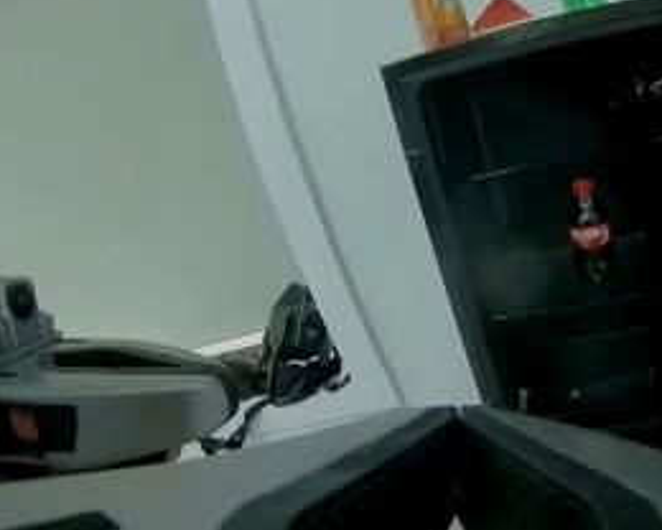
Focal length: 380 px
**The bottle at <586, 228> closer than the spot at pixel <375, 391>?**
yes

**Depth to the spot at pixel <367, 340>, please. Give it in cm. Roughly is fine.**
approx. 98 cm

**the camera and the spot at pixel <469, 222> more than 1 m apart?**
no

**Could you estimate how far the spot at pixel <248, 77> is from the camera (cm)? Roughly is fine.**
approx. 82 cm

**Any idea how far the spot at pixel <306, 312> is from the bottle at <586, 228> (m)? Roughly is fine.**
approx. 0.72 m

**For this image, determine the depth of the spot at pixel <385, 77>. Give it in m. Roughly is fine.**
approx. 0.43 m

